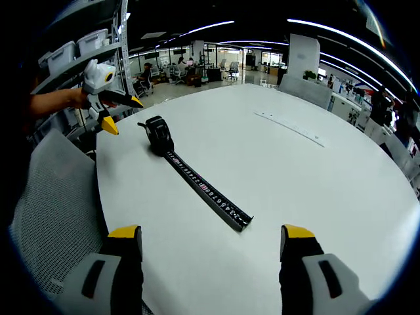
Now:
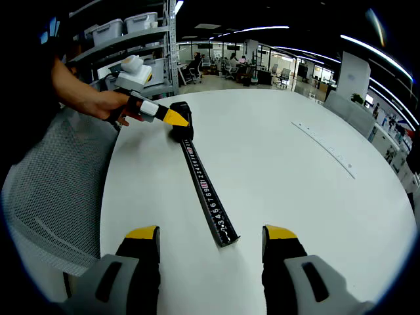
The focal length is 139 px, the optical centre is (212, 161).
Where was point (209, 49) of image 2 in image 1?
[156, 58]
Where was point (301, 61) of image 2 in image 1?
[248, 51]
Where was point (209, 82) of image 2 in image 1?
[160, 91]
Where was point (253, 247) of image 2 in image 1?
[264, 222]
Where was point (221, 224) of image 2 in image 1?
[233, 214]
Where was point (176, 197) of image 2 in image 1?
[182, 205]
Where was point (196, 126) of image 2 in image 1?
[172, 137]
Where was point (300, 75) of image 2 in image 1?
[248, 65]
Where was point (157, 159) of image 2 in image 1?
[147, 177]
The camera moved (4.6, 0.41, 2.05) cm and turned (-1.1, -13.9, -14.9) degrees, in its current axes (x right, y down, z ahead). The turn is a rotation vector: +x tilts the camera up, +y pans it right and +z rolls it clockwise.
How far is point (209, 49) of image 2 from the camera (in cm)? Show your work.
In image 1: (156, 58)
Lens distortion: too large to triangulate
Depth ≈ 454.2 cm
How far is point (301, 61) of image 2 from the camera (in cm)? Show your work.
In image 1: (248, 51)
Lens distortion: too large to triangulate
Depth ≈ 399.7 cm
